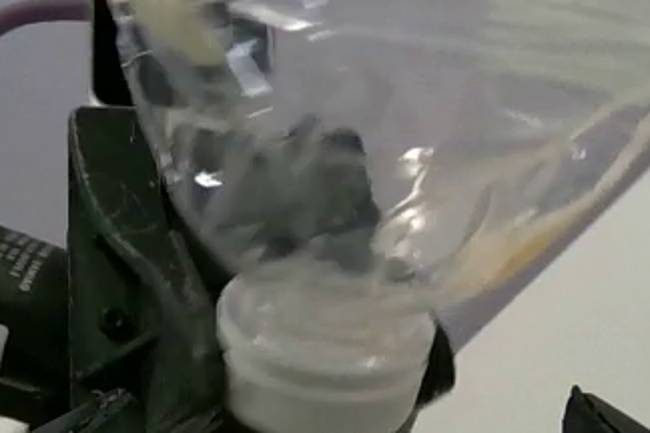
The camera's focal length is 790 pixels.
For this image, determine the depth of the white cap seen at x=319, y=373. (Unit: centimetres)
From the lens, the white cap seen at x=319, y=373 is about 13.3 centimetres away.

